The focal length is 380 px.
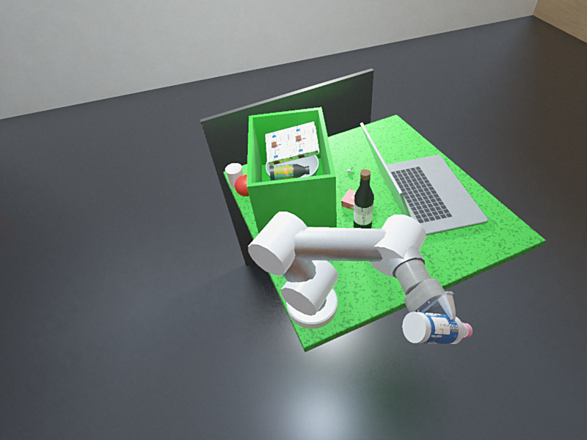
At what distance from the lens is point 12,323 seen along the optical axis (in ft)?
7.222

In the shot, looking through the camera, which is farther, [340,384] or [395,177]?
[340,384]

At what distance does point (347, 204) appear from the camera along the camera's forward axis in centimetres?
129.8

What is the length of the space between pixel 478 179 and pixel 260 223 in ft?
6.600

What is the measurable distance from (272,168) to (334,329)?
56.8cm

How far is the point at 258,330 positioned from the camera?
79.67 inches

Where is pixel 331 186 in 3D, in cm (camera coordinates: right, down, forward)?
(11.2, -9.9, 112.4)

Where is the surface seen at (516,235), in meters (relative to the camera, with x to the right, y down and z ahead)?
(0.683, 0.046, 1.167)

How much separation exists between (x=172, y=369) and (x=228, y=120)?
1262 mm

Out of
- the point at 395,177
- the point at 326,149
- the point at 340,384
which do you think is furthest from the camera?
the point at 340,384

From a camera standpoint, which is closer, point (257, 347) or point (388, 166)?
point (388, 166)

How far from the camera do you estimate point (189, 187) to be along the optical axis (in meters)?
2.876

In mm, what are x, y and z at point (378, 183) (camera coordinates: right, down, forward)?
(308, -132, 1381)

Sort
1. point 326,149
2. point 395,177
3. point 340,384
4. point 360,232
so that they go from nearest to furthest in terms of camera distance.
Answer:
point 360,232, point 326,149, point 395,177, point 340,384

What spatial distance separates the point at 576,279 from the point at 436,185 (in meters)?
1.330

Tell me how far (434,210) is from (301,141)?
49.2 cm

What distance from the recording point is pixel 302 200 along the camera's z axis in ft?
3.802

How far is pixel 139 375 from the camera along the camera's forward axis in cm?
191.9

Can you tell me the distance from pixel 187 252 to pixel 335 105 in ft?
4.352

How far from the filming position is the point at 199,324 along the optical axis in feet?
6.826

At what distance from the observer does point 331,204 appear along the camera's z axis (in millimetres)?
1180

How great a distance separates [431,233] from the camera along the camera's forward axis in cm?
119.2
